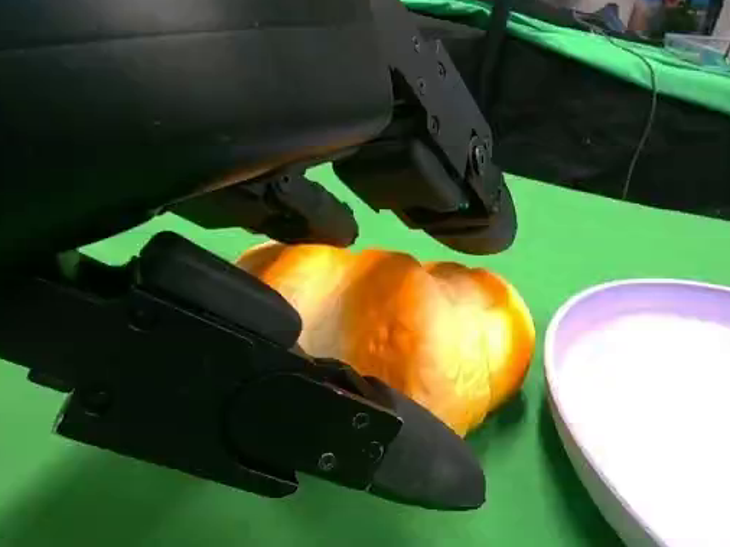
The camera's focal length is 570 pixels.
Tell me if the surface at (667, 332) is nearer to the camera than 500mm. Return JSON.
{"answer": true}
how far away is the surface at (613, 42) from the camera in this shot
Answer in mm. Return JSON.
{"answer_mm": 830}
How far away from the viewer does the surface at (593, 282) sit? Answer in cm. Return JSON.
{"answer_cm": 29.8}
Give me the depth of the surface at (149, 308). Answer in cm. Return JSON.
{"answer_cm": 8.1}
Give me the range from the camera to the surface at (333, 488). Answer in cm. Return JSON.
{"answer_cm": 15.1}
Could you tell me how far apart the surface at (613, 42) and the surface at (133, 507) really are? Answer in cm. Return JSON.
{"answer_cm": 90.8}
